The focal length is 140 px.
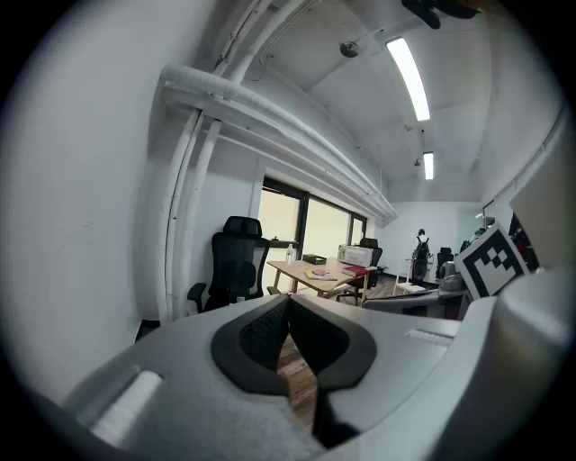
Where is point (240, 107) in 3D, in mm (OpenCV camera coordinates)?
(-375, -990, 856)

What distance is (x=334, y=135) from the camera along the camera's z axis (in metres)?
2.05

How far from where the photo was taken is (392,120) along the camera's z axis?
165.9 cm

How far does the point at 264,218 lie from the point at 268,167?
68.4 cm

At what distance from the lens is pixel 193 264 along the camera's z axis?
1.08 metres

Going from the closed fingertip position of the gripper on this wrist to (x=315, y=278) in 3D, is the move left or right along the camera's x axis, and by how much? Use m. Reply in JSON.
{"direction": "right", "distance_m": 0.234}

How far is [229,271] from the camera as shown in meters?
1.12

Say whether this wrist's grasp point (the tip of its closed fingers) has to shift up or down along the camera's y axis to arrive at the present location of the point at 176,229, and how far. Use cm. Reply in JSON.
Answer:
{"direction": "up", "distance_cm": 5.1}

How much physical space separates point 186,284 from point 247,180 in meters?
1.12

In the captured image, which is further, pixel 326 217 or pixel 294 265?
pixel 326 217

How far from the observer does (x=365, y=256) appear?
1658mm

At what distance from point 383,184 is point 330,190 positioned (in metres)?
2.91

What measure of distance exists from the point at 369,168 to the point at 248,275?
11.843 feet

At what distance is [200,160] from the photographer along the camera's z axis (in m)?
0.88

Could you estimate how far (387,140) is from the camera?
2194mm

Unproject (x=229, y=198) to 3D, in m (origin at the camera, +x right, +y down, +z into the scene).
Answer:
(-0.559, -0.298, 1.260)

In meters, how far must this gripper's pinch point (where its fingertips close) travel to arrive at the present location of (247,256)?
1.18

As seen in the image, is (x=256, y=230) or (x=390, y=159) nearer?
(x=256, y=230)

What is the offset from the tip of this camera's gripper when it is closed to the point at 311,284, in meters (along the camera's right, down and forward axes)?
(0.183, 0.378, 0.877)

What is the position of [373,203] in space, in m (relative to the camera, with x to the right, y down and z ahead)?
(2.132, -0.639, 3.003)

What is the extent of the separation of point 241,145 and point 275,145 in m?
0.38

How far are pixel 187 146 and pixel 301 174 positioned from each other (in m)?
1.39

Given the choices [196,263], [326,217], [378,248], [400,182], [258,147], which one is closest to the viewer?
[196,263]

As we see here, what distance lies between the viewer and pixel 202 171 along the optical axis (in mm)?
905

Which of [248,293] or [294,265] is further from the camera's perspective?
[294,265]

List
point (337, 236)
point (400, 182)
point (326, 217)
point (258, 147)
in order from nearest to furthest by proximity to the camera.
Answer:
point (258, 147) → point (326, 217) → point (337, 236) → point (400, 182)

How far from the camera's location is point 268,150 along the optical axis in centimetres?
145.9
